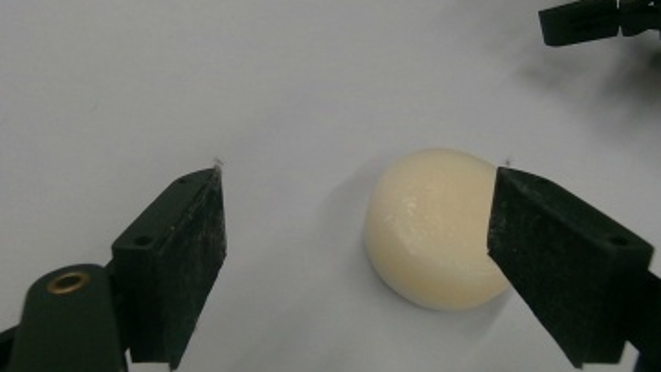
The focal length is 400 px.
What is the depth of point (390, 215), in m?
0.152
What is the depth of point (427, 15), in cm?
29.8
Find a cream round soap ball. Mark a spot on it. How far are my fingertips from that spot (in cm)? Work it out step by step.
Where the fingertips would meet: at (351, 193), depth ≈ 11.2 cm
Cream round soap ball: at (433, 196), depth ≈ 15.4 cm
Forward = object depth - fingertip depth = 15.4 - 11.2 = 4.2 cm
Right of the fingertips ≈ 3.6 cm
Down from the fingertips ≈ 0.4 cm
Distance = √(forward² + right² + down²) = √(4.2² + 3.6² + 0.4²) = 5.5 cm
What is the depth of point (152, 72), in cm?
24.5
